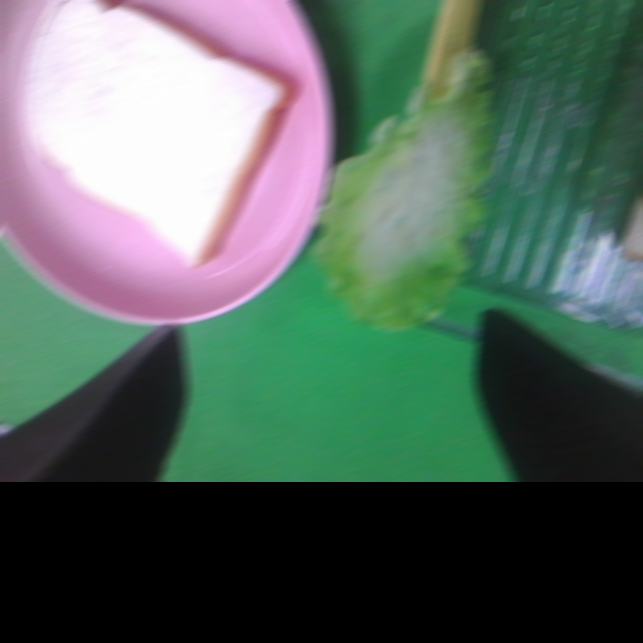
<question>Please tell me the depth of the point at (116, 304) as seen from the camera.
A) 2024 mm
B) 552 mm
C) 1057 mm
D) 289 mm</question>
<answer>D</answer>
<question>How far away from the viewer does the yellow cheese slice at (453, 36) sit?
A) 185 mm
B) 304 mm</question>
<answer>A</answer>
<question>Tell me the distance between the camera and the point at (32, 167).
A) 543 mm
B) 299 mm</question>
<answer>B</answer>
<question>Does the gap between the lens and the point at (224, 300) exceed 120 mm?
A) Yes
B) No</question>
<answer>A</answer>
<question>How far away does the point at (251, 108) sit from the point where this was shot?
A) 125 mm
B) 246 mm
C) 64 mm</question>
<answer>B</answer>
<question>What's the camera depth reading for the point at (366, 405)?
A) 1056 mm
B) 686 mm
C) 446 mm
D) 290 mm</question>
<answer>D</answer>
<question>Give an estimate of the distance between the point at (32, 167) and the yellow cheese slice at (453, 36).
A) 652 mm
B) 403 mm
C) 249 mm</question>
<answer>C</answer>
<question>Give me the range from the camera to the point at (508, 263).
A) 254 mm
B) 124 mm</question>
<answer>A</answer>
